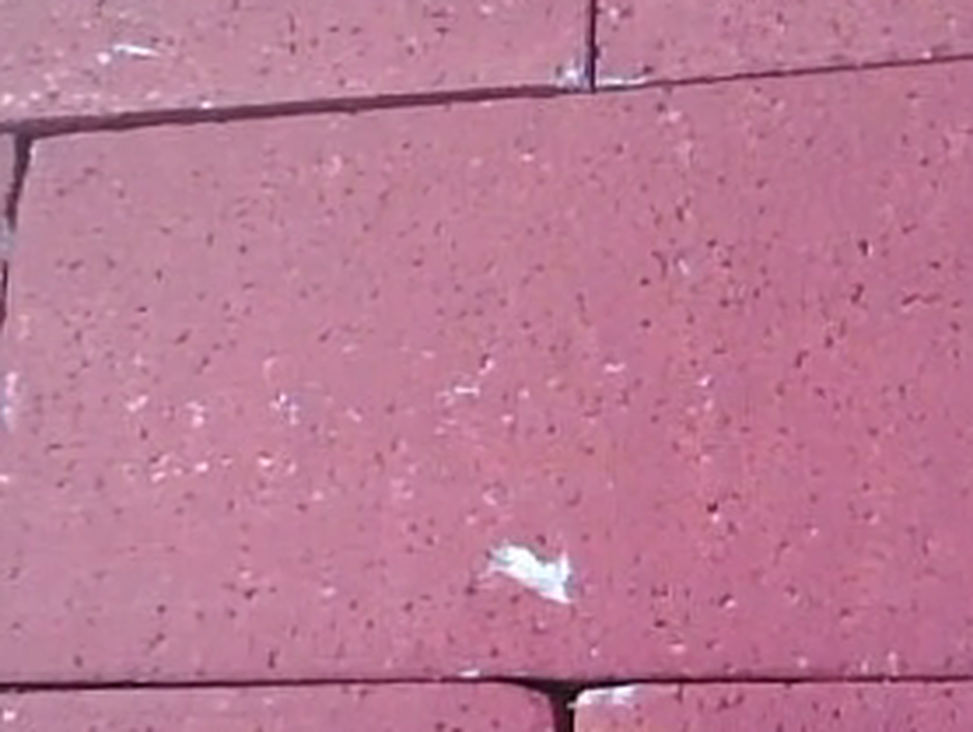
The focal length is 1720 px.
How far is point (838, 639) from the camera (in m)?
0.303
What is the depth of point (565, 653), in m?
0.314
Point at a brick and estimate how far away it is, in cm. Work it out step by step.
Location: (817, 355)
Opposite edges: (585, 95), (591, 673)
Span in the image = √((591 - 585)² + (673 - 95)²) = 578 px
Actual span ≈ 11.6 cm
Depth = focal length · actual span / span in the image = 1720 · 11.6 / 578 = 34.5 cm
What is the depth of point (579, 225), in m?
0.339
